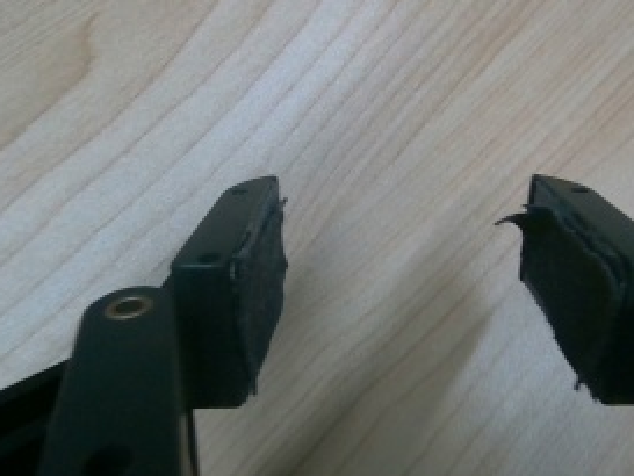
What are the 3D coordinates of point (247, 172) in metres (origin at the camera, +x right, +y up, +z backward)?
(-0.017, 0.016, -0.125)

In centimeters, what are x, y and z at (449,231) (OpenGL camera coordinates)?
(3.3, 0.2, -12.1)

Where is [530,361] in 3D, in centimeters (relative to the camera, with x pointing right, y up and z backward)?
(4.9, -2.8, -11.2)

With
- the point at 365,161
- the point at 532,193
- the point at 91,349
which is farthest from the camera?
the point at 365,161

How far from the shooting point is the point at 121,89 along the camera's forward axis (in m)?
0.132

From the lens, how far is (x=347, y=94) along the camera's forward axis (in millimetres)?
132

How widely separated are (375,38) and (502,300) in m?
0.079

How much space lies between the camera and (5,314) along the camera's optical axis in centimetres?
11.5

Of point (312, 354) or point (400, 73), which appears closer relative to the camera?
point (312, 354)

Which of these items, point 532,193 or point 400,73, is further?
point 400,73

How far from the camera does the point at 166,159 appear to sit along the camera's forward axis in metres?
0.126

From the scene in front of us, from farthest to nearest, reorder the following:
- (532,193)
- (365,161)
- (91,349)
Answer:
(365,161) → (532,193) → (91,349)

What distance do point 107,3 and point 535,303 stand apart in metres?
0.136

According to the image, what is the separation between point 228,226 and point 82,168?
0.060 metres

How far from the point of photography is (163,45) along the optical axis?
136 mm

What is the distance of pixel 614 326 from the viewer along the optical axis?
7.0cm

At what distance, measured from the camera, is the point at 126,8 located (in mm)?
139

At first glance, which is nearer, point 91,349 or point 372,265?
point 91,349

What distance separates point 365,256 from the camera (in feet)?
0.391

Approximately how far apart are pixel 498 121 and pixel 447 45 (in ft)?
0.088

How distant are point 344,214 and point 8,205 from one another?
0.254 ft

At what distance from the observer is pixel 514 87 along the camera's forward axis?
0.438 feet
